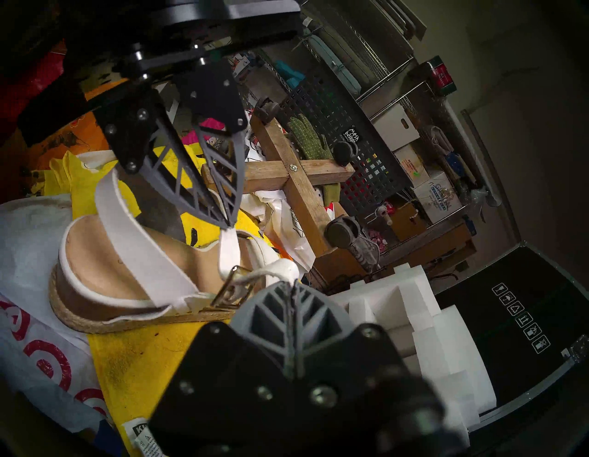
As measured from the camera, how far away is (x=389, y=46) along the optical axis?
67.67 inches

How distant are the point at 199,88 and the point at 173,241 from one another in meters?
0.11

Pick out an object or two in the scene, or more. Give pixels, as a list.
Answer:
- metal buckle [230,289]

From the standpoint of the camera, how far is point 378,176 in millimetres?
715

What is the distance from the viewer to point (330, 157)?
552mm

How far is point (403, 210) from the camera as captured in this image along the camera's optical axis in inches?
81.30

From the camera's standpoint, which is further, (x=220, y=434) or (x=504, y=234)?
(x=504, y=234)

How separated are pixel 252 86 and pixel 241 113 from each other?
8.308 feet

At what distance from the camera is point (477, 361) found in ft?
2.27

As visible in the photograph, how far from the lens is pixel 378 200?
2.428ft

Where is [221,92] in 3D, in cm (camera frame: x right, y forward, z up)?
(-3.3, 10.2, 6.3)

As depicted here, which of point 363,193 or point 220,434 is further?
point 363,193

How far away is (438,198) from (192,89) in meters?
2.35

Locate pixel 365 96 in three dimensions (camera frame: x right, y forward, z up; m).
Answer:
(0.680, 1.953, 1.160)

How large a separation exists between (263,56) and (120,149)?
2398 millimetres

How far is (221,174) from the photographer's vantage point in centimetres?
12.2

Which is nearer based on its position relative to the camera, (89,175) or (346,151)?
(89,175)

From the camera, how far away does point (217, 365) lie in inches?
2.03
